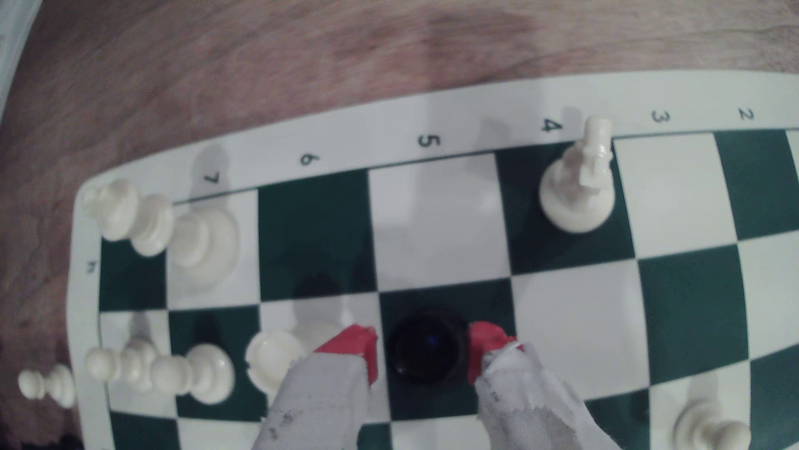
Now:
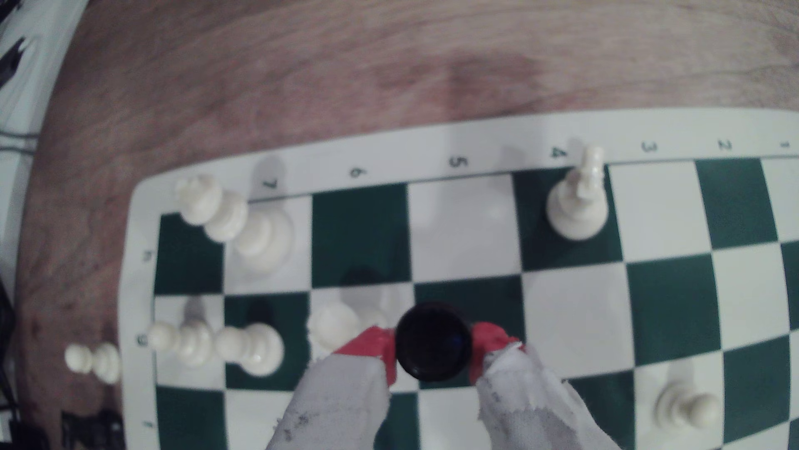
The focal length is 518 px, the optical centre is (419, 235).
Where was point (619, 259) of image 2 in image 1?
[630, 255]
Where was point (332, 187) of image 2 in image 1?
[281, 178]
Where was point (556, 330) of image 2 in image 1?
[555, 345]
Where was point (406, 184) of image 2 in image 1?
[366, 170]
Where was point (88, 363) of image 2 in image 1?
[41, 389]
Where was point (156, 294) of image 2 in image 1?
[101, 310]
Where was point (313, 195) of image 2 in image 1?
[260, 189]
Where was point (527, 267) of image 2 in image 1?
[517, 269]
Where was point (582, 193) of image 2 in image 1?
[586, 180]
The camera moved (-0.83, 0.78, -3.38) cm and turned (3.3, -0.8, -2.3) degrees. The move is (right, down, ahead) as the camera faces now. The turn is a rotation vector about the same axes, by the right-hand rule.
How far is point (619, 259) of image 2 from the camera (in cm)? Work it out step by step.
Match in image 1: (630, 255)
Lens distortion: too large to triangulate
Depth: about 17.0 cm
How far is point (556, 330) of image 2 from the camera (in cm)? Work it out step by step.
Match in image 1: (555, 345)
Lens distortion: small
Corrected for the turn = (555, 345) rotated by (-3.3, 0.8, 2.3) degrees = (560, 383)
Parallax in y = 383 - 330 = 53 px
Pixels from centre = 383 - 235 = 148 px
Depth = (focal length * move down - pixels from centre * move ahead) / parallax = (518 * 0.78 - 148 * (-3.38)) / 53 = (404.04 - (-500.24)) / 53 = 904.28 / 53 = 17.1 cm
